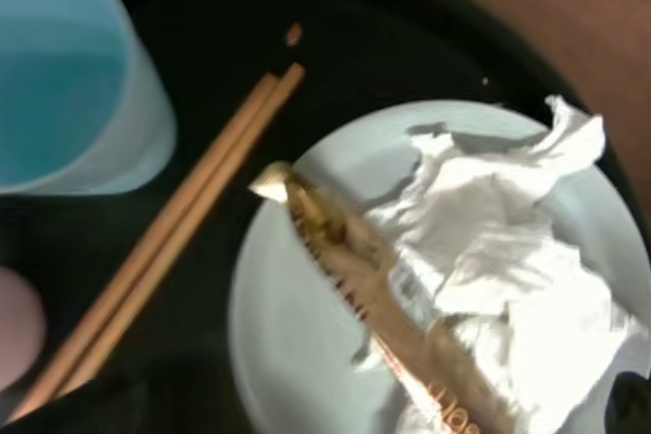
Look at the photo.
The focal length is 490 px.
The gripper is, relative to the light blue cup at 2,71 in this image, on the right.
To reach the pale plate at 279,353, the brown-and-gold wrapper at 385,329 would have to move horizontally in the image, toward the left.
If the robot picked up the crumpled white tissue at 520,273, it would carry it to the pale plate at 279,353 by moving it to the left in the frame.
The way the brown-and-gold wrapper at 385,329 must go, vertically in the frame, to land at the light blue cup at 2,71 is up.
